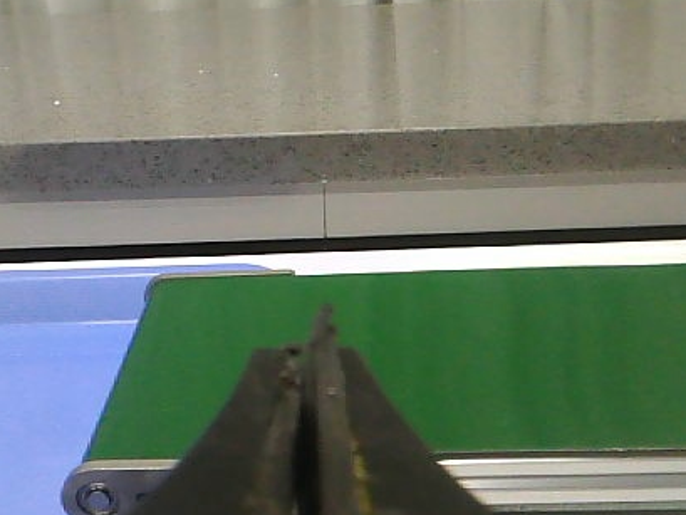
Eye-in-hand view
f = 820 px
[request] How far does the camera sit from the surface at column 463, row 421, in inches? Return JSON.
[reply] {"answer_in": 13.0}
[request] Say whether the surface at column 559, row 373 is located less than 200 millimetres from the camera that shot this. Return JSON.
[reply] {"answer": false}
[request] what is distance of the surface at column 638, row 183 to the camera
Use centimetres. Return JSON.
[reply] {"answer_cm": 62.7}
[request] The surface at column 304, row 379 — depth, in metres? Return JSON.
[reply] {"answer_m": 0.112}
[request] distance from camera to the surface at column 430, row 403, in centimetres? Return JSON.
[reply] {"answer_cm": 34.1}
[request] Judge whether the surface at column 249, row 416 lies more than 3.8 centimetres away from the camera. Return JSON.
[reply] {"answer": true}
